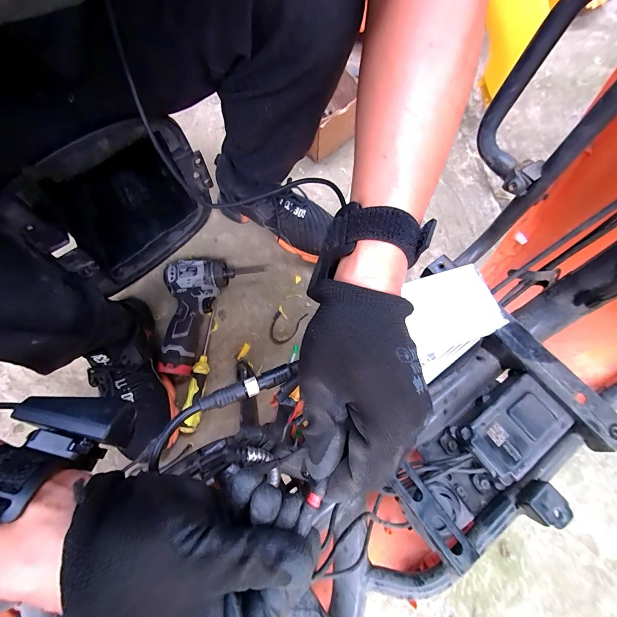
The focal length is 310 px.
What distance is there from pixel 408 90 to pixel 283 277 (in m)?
0.43

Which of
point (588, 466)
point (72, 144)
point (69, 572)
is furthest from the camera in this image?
point (588, 466)

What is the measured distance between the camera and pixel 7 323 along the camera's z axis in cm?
27.4

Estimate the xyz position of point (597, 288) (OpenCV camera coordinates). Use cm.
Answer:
(25.7, -1.7, 27.3)

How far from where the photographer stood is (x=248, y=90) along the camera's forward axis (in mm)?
264

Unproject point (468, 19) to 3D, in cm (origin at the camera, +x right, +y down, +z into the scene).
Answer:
(9.1, -16.5, 17.6)

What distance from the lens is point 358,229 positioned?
0.18 m

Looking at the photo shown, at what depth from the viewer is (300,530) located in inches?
7.12

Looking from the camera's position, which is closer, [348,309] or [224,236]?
[348,309]

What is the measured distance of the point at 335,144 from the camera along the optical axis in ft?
2.18

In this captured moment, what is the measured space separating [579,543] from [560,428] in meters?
0.35

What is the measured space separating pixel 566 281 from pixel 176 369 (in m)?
0.52

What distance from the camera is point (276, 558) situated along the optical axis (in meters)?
0.16

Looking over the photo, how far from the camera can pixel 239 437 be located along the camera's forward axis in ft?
0.90

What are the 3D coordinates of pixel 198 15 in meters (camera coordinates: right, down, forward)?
(-0.074, -0.199, 0.209)

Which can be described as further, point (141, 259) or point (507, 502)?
point (141, 259)

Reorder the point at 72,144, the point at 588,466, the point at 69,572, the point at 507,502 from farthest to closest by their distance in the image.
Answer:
the point at 588,466 > the point at 72,144 > the point at 507,502 > the point at 69,572

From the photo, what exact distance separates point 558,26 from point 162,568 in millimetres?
434

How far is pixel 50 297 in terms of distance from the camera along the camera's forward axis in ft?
1.06

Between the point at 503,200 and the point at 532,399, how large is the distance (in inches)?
19.29

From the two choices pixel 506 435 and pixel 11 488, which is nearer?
pixel 11 488

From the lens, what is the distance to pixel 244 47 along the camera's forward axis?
21.7 centimetres

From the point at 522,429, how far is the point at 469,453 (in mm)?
53
